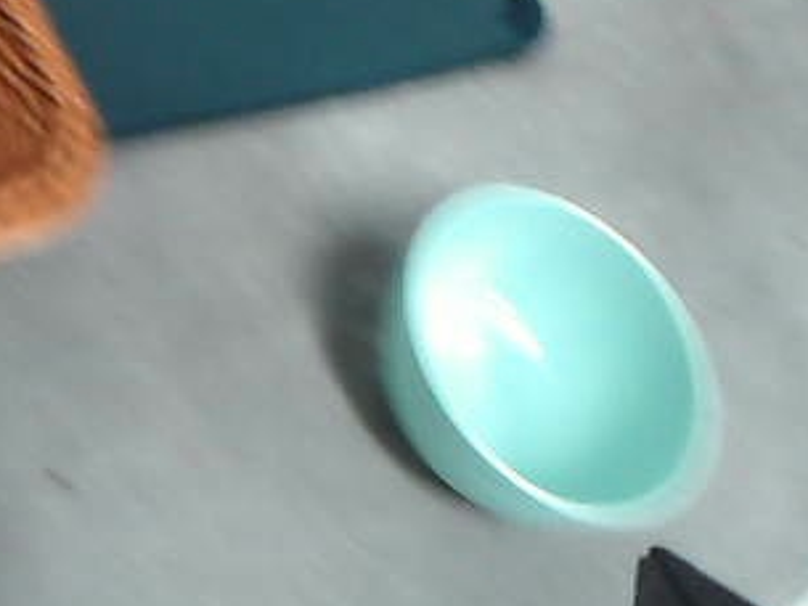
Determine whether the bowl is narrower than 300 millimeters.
Yes
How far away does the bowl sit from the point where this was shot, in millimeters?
The estimated depth of the bowl from the camera is 457 millimeters.
